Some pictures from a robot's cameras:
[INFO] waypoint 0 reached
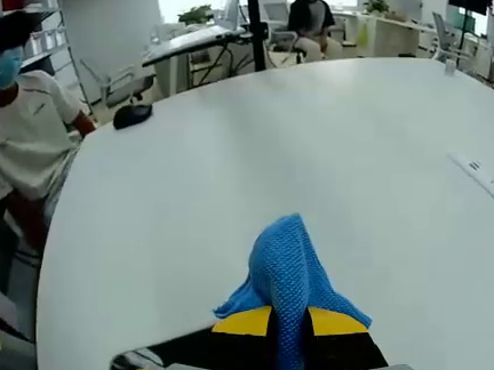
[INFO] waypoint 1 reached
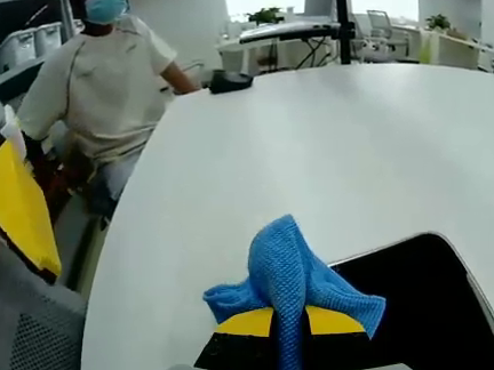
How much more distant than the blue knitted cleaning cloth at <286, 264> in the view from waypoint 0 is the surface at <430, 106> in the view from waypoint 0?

241 mm

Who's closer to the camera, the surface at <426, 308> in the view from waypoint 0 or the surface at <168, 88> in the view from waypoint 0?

the surface at <426, 308> in the view from waypoint 0

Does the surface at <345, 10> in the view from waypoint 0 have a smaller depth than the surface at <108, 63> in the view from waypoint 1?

no

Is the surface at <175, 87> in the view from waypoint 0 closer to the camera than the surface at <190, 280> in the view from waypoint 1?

no

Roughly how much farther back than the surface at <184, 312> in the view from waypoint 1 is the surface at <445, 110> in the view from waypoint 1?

136 mm

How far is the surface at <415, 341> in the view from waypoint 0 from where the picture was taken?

114 mm

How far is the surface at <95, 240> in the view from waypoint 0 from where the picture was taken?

241 mm

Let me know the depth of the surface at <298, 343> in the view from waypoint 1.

86 mm

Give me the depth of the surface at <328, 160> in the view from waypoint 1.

228 mm

